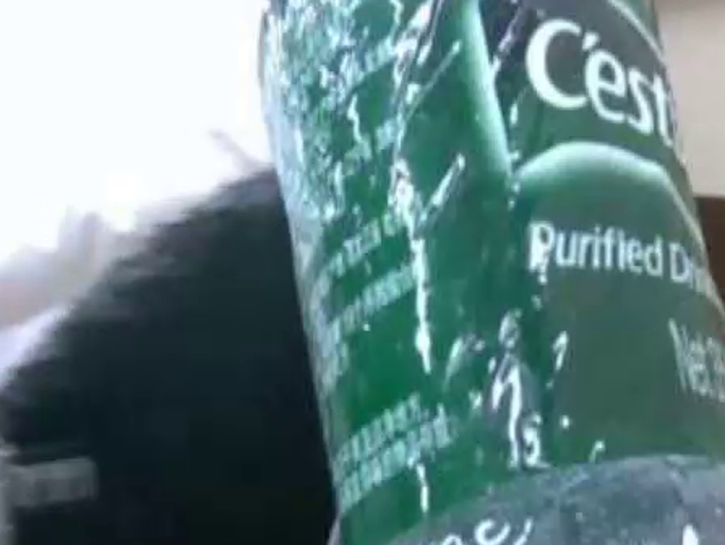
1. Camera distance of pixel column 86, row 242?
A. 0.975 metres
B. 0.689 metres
B. 0.689 metres
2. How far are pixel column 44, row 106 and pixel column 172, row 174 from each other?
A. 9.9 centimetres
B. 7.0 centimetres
A. 9.9 centimetres
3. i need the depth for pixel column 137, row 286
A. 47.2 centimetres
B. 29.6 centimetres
B. 29.6 centimetres
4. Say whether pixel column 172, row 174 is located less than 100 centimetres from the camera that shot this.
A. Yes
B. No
A. Yes
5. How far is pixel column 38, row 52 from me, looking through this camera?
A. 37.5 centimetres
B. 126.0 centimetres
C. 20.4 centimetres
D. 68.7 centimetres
D. 68.7 centimetres
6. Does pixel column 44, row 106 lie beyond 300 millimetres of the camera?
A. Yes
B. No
A. Yes
